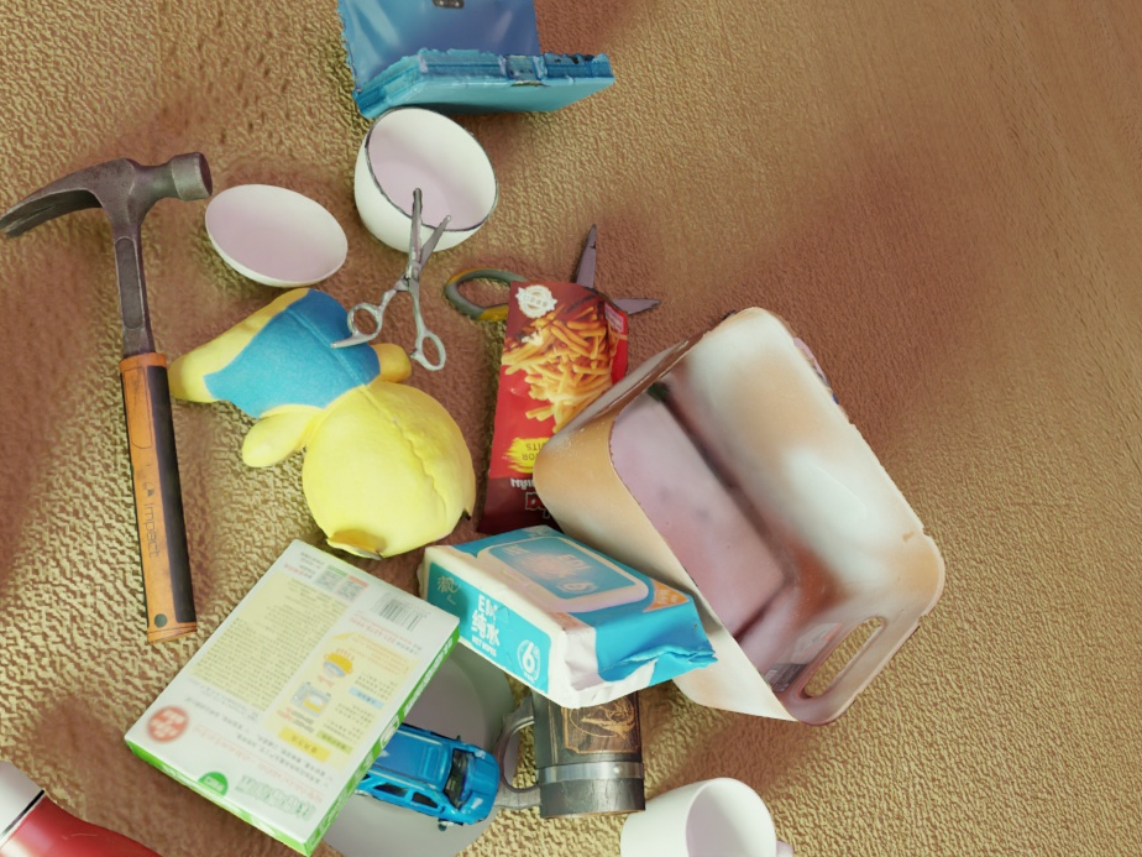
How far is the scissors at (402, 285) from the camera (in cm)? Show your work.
Opposite edges: (420, 189), (336, 348)
Actual span parallel to the image plane ≈ 12.9 cm
Apparent span = √((420 − 336)² + (348 − 189)²) = 180 px
Focal length ≈ 1130 px
Distance from the camera = focal length × actual span / apparent span = 1130 × 12.9 / 180 = 81.0 cm
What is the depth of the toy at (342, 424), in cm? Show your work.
Opposite edges: (237, 323), (454, 528)
Actual span parallel to the image plane ≈ 20.9 cm
Apparent span = √((454 − 237)² + (528 − 323)²) = 299 px
Distance from the camera = focal length × actual span / apparent span = 1130 × 20.9 / 299 = 79.0 cm
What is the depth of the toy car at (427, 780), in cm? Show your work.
Opposite edges: (376, 758), (495, 800)
Actual span parallel to the image plane ≈ 8.1 cm
Apparent span = √((495 − 376)² + (800 − 758)²) = 126 px
Distance from the camera = focal length × actual span / apparent span = 1130 × 8.1 / 126 = 72.6 cm
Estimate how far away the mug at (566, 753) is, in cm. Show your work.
Opposite edges: (495, 755), (642, 755)
Actual span parallel to the image plane ≈ 10.3 cm
Apparent span = 642 − 495 = 147 px
Distance from the camera = focal length × actual span / apparent span = 1130 × 10.3 / 147 = 79.2 cm
